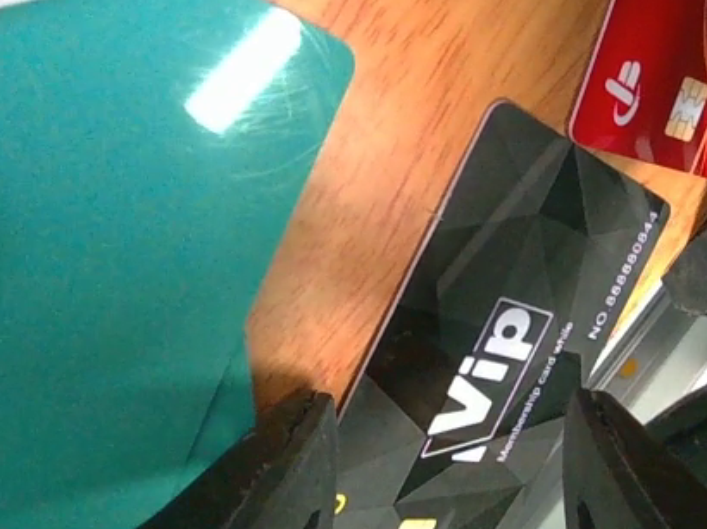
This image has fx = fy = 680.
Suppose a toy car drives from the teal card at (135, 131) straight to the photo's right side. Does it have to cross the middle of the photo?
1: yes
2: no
1
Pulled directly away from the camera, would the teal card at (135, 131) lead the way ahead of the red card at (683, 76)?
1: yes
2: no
2
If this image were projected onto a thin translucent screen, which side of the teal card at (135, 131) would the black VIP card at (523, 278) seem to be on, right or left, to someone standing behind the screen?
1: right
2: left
2
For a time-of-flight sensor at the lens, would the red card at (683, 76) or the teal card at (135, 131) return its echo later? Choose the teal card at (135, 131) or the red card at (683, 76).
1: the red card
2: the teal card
1
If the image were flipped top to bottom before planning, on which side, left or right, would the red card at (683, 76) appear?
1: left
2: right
2
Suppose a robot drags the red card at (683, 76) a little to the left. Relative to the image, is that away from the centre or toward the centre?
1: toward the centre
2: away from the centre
1
